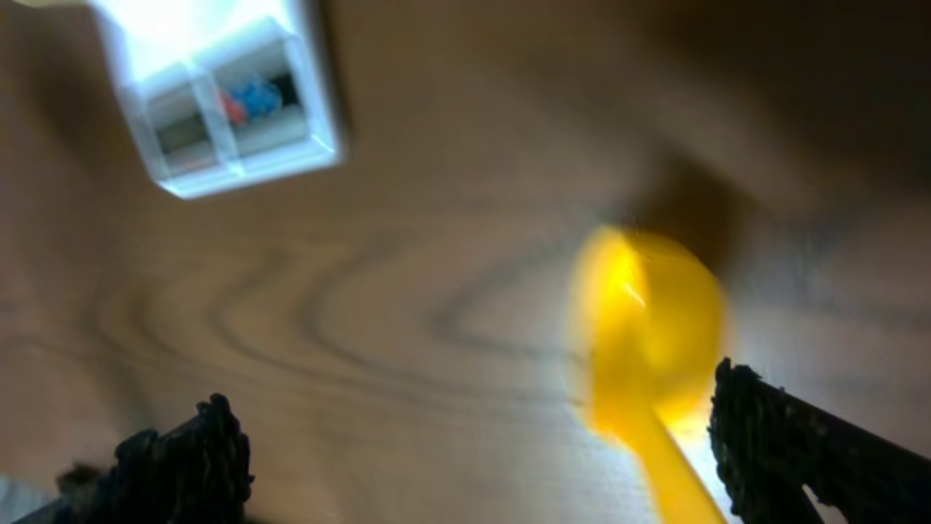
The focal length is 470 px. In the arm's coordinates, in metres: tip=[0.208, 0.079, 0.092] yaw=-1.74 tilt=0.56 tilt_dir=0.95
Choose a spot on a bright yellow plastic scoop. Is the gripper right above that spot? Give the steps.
Bright yellow plastic scoop: at (648, 299)
Spot straight below the gripper: (597, 301)
Gap right in the image ≈ 0.020 m
Gap up in the image ≈ 0.006 m
Image right, in the arm's axes = (cos(yaw), sin(yaw)) = (cos(-1.74), sin(-1.74)) = (-0.168, -0.986)
Image up, in the arm's axes = (-sin(yaw), cos(yaw)) = (0.986, -0.168)
Move = gap right × image right + gap up × image up = 0.020 × (-0.168, -0.986) + 0.006 × (0.986, -0.168) = (0.003, -0.021) m
Goal = tip + move = (0.208, 0.079) + (0.003, -0.021) = (0.211, 0.058) m
Length of the move = √(0.003² + (-0.021)²) = 0.021 m
Lined up (within 0.02 m)? 0.021 ≥ 0.02, so no
